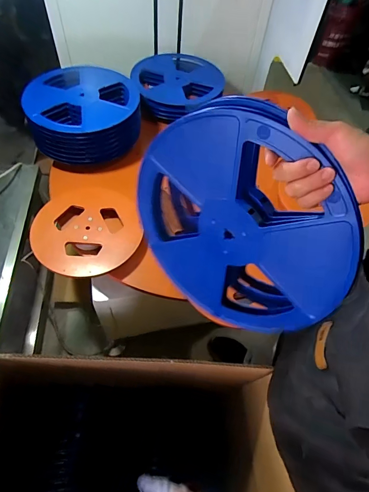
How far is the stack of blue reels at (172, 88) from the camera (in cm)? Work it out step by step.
Edges: (143, 103), (216, 66)
True span ≈ 28.6 cm
Span in pixels = sqrt((216 - 143)^2 + (103 - 66)^2) = 82 px
Focal length ≈ 330 px
Depth = focal length * true span / span in pixels = 330 * 28.6 / 82 = 115.1 cm
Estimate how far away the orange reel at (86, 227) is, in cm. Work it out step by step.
Edges: (29, 233), (143, 233)
True span ≈ 28.9 cm
Span in pixels = 143 - 29 = 114 px
Depth = focal length * true span / span in pixels = 330 * 28.9 / 114 = 83.7 cm
